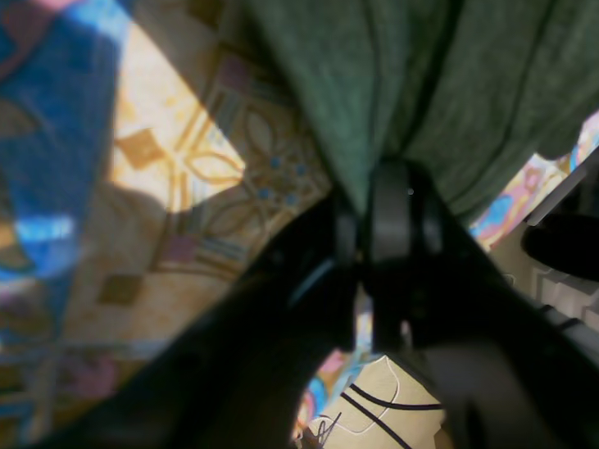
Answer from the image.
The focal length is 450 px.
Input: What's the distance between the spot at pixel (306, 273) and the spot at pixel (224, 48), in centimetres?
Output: roughly 5.7 centimetres
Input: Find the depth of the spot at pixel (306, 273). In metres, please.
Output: roughly 0.085 metres
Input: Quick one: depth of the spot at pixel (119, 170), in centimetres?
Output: roughly 10.5 centimetres
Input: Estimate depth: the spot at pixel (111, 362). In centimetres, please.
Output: roughly 11.9 centimetres
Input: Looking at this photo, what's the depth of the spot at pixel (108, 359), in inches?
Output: roughly 4.7 inches
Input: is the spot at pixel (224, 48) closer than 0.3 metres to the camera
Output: yes
